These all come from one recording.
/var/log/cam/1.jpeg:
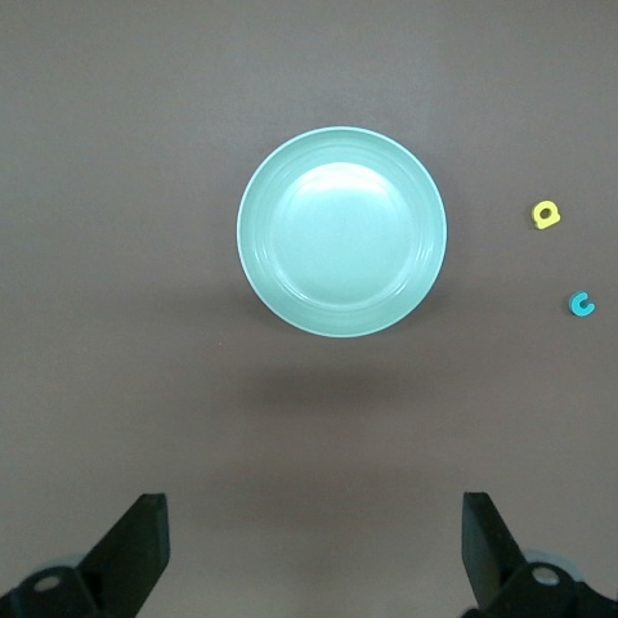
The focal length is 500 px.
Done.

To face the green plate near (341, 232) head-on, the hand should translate 0 cm right and 11 cm up.
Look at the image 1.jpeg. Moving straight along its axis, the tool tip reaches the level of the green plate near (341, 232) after 34 cm.
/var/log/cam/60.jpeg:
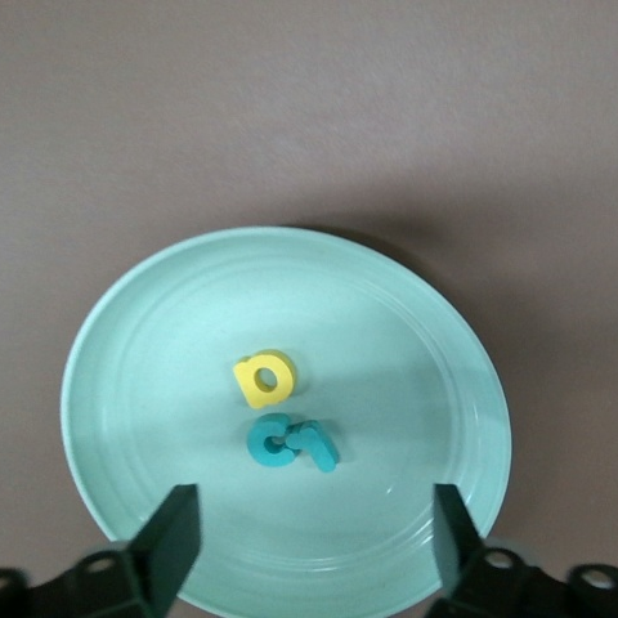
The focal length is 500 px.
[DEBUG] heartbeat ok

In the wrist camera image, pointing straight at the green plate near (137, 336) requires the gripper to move up.
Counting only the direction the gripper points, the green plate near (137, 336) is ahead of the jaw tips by 6 cm.
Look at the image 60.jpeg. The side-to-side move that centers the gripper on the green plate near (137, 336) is 8 cm left.
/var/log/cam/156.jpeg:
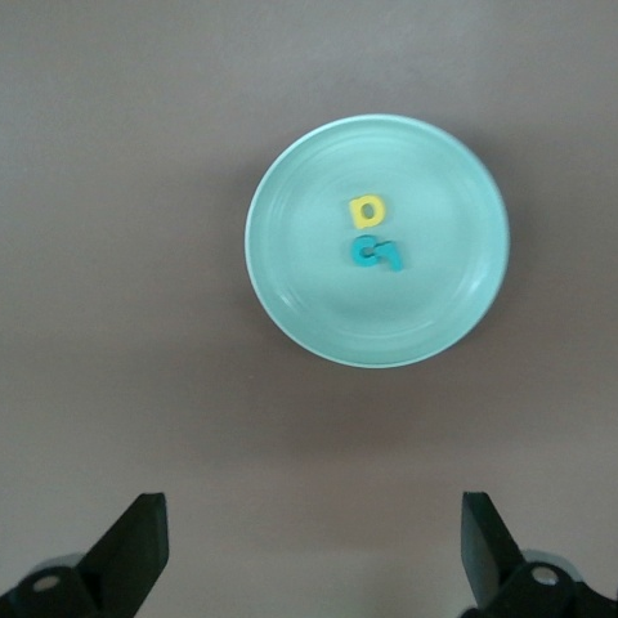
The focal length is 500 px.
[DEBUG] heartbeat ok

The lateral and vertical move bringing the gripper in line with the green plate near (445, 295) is 9 cm right and 6 cm up.
